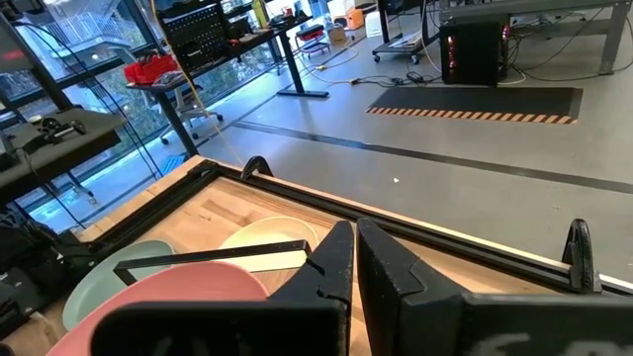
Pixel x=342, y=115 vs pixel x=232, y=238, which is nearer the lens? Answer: pixel x=232, y=238
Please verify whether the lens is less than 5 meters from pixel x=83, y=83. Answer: yes
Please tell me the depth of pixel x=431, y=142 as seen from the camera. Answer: roughly 2.30 meters
